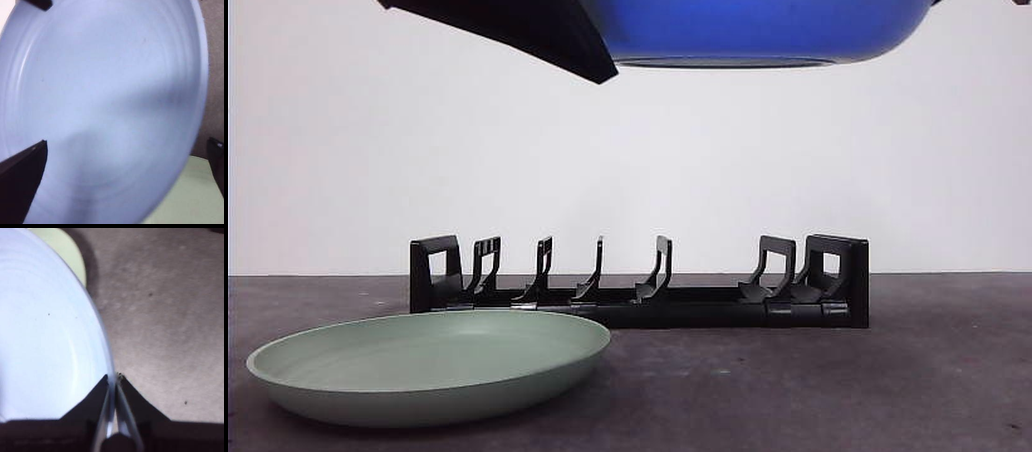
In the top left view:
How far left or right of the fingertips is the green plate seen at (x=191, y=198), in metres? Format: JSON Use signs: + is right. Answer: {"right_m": 0.084}
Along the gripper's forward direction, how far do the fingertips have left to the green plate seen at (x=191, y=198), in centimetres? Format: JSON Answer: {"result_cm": 13.1}
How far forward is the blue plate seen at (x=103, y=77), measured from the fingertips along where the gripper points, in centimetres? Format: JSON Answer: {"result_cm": 7.3}
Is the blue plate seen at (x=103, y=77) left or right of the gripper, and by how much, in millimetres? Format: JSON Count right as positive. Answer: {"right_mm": -20}
